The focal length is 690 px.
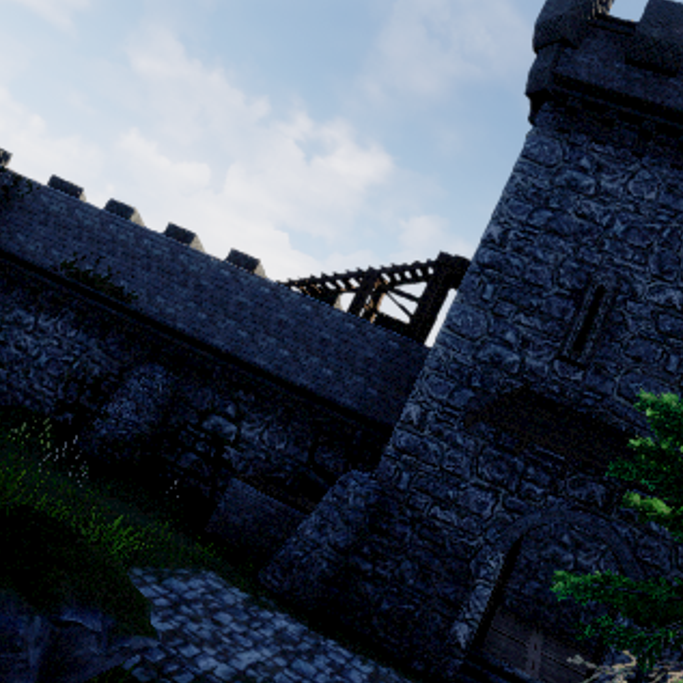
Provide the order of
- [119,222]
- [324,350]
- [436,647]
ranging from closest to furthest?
[436,647]
[324,350]
[119,222]

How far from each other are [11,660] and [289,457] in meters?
14.7

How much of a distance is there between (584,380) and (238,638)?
8.96m

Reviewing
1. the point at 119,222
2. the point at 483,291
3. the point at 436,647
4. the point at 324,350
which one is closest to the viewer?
the point at 436,647

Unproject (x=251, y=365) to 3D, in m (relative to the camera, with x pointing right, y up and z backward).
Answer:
(-2.52, -0.63, -21.57)

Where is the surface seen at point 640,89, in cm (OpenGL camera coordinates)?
(763, 643, -1610)

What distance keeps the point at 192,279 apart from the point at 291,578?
34.8 feet

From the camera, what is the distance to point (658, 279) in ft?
50.9

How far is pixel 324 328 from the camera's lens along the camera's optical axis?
21156 mm

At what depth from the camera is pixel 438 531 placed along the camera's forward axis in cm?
1592

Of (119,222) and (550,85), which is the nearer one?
(550,85)

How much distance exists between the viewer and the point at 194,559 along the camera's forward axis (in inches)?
605

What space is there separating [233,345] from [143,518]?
20.3 feet

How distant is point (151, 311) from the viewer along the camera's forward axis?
23.0 meters

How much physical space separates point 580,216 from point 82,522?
1271 centimetres

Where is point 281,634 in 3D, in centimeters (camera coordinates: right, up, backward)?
(-95, -524, -1330)

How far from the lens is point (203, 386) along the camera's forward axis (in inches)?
880

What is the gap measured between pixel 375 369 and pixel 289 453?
3578 millimetres

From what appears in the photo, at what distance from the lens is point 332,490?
16.8 m

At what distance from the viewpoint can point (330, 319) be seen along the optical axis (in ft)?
69.4

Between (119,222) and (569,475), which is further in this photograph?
(119,222)

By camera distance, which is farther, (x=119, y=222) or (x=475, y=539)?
(x=119, y=222)

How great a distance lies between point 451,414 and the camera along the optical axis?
16369 millimetres
